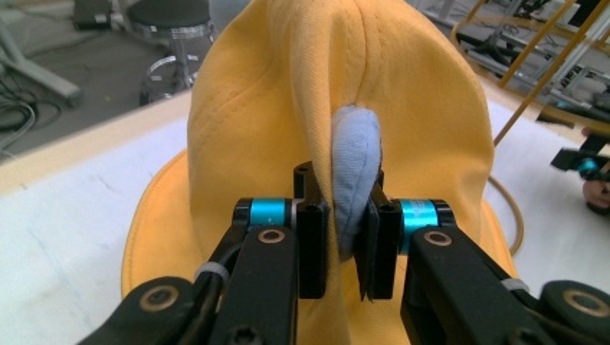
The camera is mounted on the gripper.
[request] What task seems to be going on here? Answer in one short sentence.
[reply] The gripper seems to be grasping and handling a yellow fabric hat on a table.
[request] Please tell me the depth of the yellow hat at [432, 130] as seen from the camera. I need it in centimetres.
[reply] Approximately 14.1 cm.
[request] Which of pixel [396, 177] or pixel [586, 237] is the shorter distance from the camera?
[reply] Pixel [396, 177].
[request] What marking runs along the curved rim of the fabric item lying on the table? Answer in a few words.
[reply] A line of stitching
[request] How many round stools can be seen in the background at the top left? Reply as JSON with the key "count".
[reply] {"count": 1}
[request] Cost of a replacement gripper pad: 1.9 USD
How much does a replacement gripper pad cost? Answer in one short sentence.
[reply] A replacement gripper pad costs 1.9 USD.
